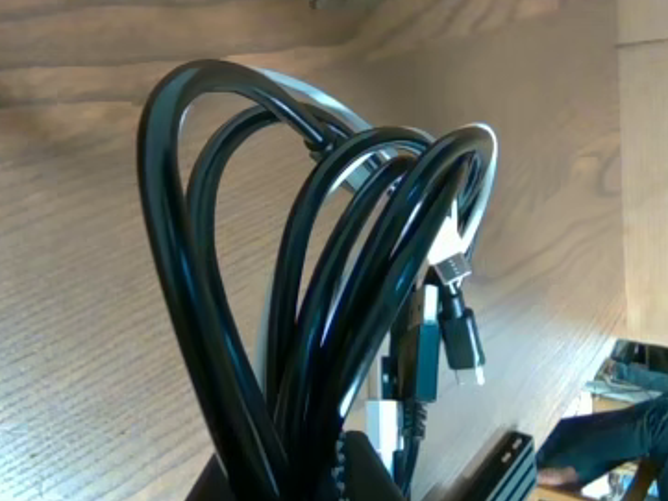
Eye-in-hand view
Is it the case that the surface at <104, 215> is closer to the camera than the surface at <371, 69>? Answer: Yes
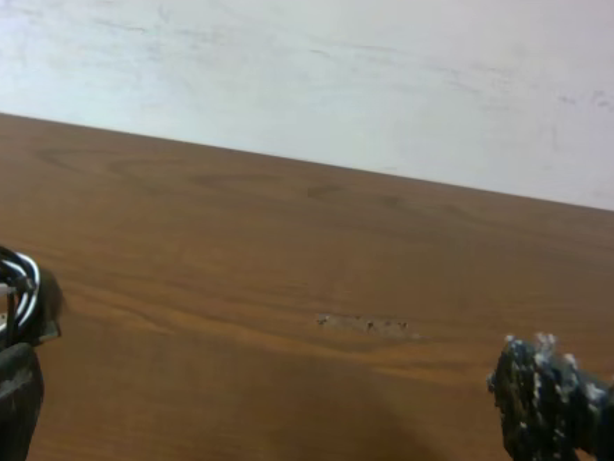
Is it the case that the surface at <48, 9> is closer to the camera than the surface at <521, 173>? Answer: Yes
